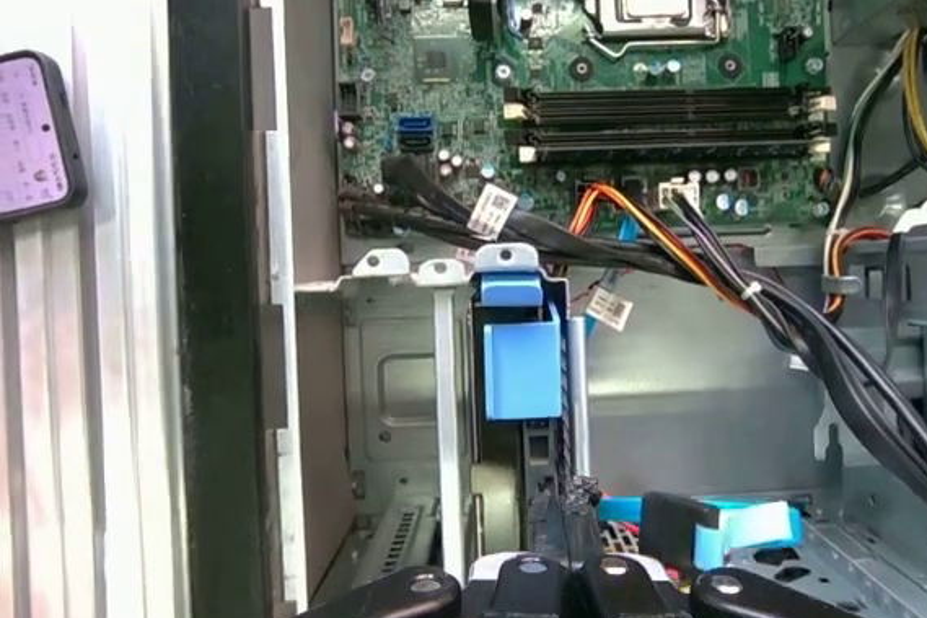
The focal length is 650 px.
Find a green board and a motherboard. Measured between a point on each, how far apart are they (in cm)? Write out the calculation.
Green board: at (411, 64), depth ≈ 31.6 cm
Motherboard: at (556, 31), depth ≈ 31.9 cm
Offset in the image plane ≈ 7.3 cm
Depth offset = 31.9 − 31.6 = 0.3 cm
Straight-line distance = √(offset in the image plane² + depth offset²) = √(7.3² + 0.3²) = 7.3 cm
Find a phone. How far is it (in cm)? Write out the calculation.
Position in the image: (41, 163)
Edge pixels: (43, 56), (43, 211)
Size in pixels = 211 − 56 = 155 px
Physical size ≈ 7.6 cm
Depth = focal length × physical size / size in pixels = 650 × 7.6 / 155 = 31.9 cm
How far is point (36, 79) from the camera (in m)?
0.31
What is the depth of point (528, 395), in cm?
17.7
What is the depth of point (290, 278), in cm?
16.5
